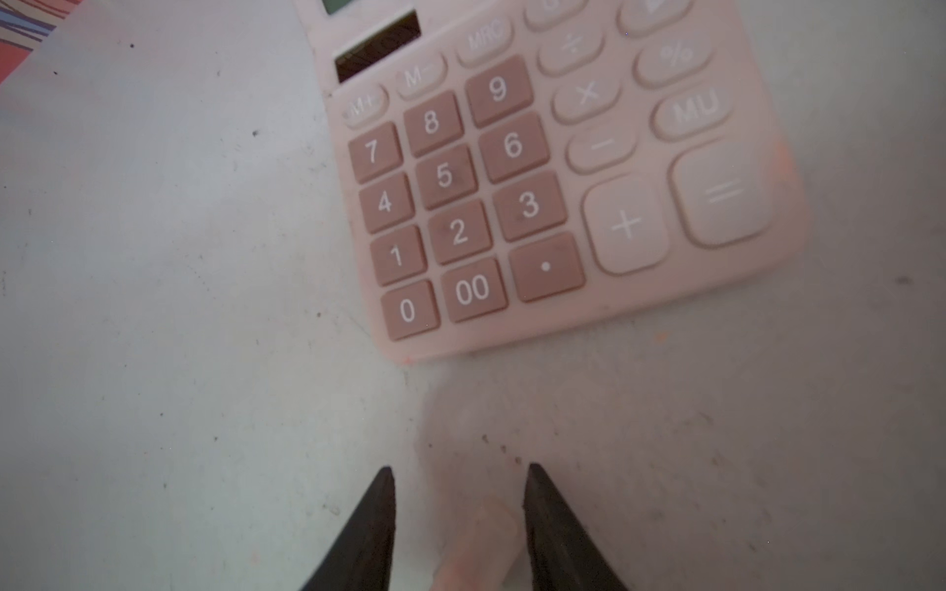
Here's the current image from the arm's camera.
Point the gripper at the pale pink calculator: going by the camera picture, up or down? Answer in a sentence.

Shift up, then it points at the pale pink calculator.

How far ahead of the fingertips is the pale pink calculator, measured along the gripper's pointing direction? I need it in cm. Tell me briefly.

The pale pink calculator: 3.4 cm.

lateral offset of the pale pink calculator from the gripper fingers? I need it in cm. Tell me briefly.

3.3 cm right or so.

